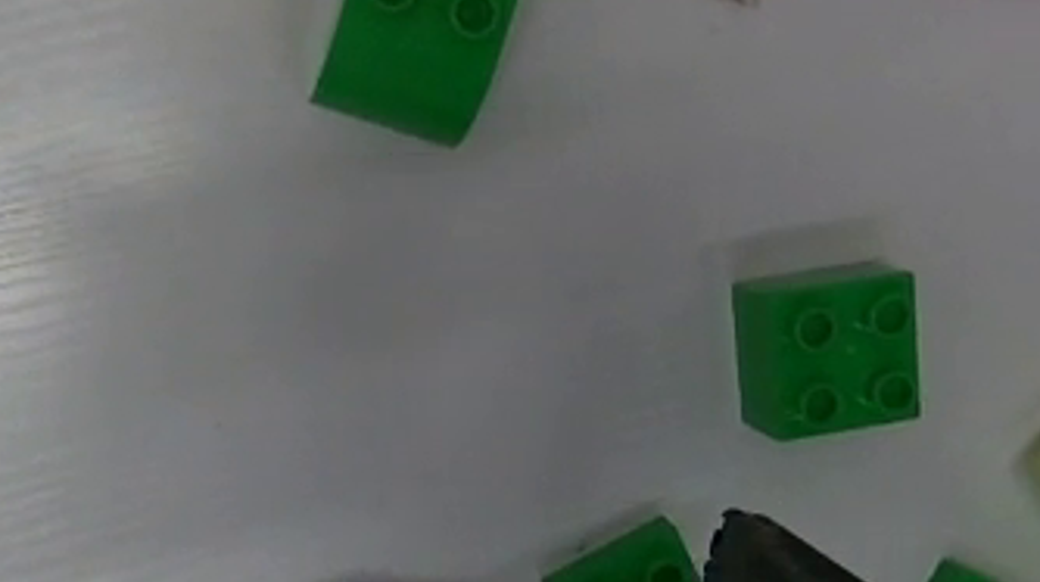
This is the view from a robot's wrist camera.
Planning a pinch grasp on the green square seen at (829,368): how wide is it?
approximately 3.5 centimeters
